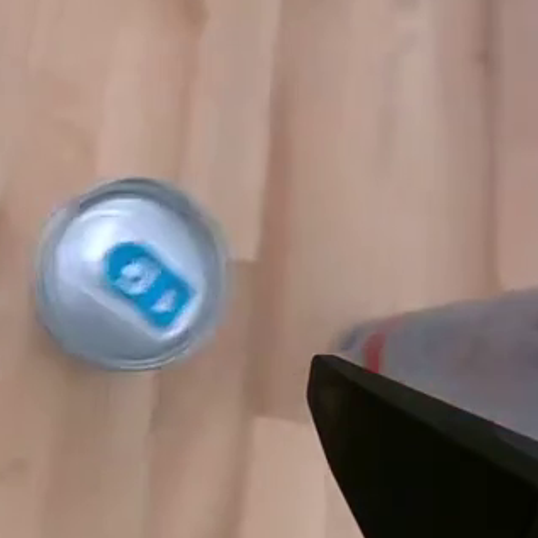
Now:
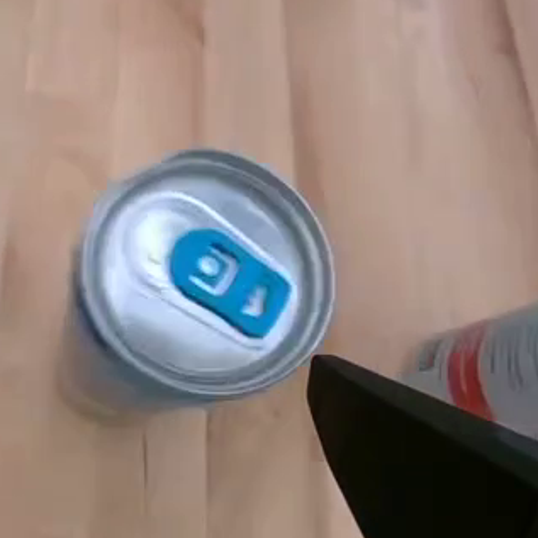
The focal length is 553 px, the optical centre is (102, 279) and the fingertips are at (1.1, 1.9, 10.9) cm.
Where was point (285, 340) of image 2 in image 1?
[183, 330]
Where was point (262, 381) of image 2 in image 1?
[163, 359]
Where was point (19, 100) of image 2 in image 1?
[22, 77]
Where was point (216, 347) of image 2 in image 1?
[130, 333]
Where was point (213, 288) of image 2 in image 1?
[136, 288]
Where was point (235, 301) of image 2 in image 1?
[150, 299]
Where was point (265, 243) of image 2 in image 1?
[182, 256]
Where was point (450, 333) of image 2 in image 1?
[373, 321]
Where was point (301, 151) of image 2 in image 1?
[276, 141]
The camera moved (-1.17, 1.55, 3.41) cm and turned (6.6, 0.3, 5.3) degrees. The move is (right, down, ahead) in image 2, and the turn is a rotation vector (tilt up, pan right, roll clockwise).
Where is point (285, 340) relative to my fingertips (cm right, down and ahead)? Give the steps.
Match in image 1: (183, 330)
Lens distortion: small
Without the rotation = (183, 330) rotated by (-6.6, -0.3, -5.3) degrees = (189, 387)
Parallax in x = 189 - 285 = -96 px
Pixels from centre = 189 - 102 = 87 px
Depth = (focal length × move right - pixels from centre × move ahead) / parallax = (553 × (-1.17) - 87 × 3.41) / (-96) = (-647.01 - 296.67) / (-96) = -943.68 / (-96) = 9.8 cm
Right of the camera = (x - centre x) × depth / focal length = (285 - 102) × 9.8 / 553 = 3.2 cm
Down from the camera = (y - centre y) × depth / focal length = (340 - 279) × 9.8 / 553 = 1.1 cm
Offset = (right, down, depth) - fingertips = (3.2, 1.1, 9.8) - (1.1, 1.9, 10.9) = (2.1, -0.8, -1.1) cm
Is that point where the fingertips would close? maybe
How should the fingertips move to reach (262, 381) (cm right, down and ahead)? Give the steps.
Match in image 1: (163, 359)
Lens distortion: small
Without the rotation = (163, 359) rotated by (-6.6, -0.3, -5.3) degrees = (172, 419)
Parallax in x = 172 - 262 = -90 px
Pixels from centre = 172 - 102 = 70 px
Depth = (focal length × move right - pixels from centre × move ahead) / parallax = (553 × (-1.17) - 70 × 3.41) / (-90) = (-647.01 - 238.7) / (-90) = -885.71 / (-90) = 9.8 cm
Right of the camera = (x - centre x) × depth / focal length = (262 - 102) × 9.8 / 553 = 2.8 cm
Down from the camera = (y - centre y) × depth / focal length = (381 - 279) × 9.8 / 553 = 1.8 cm
Offset = (right, down, depth) - fingertips = (2.8, 1.8, 9.8) - (1.1, 1.9, 10.9) = (1.7, -0.1, -1.1) cm
Is that point where the fingertips would close? yes
